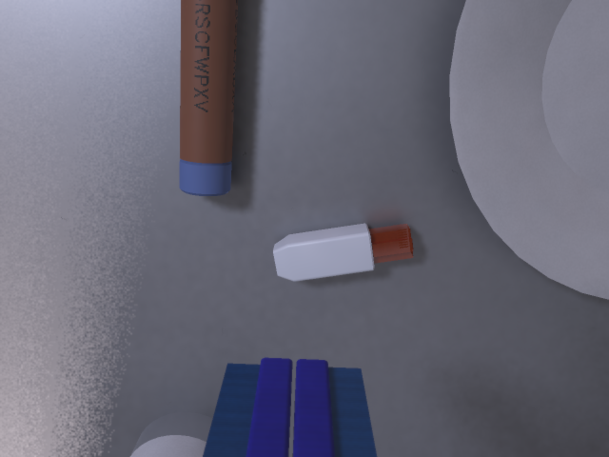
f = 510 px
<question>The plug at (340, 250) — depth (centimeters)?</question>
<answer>It's about 18.7 cm away.</answer>
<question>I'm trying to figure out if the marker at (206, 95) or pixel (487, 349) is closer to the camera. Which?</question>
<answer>It's the marker at (206, 95).</answer>
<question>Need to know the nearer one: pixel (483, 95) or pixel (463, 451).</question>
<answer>Pixel (483, 95) is nearer.</answer>
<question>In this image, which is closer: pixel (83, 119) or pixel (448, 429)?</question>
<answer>Pixel (83, 119), I think.</answer>
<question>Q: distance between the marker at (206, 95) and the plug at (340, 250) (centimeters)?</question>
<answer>Straight line: 7.1 cm.</answer>
